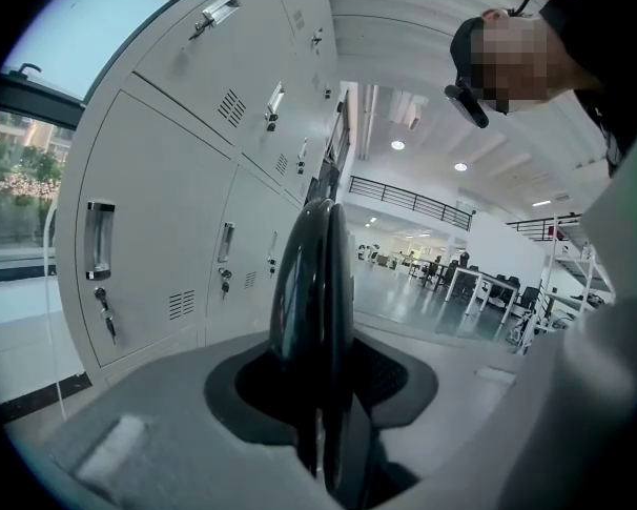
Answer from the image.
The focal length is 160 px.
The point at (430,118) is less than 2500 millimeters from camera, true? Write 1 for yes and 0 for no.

0

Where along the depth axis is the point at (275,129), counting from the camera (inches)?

about 15.6 inches

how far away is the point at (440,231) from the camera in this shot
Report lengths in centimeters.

about 636.8 centimeters

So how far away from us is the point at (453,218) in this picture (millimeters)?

about 6072 millimeters

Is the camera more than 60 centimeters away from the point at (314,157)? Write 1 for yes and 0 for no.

1

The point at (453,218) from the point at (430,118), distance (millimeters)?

about 4472 millimeters

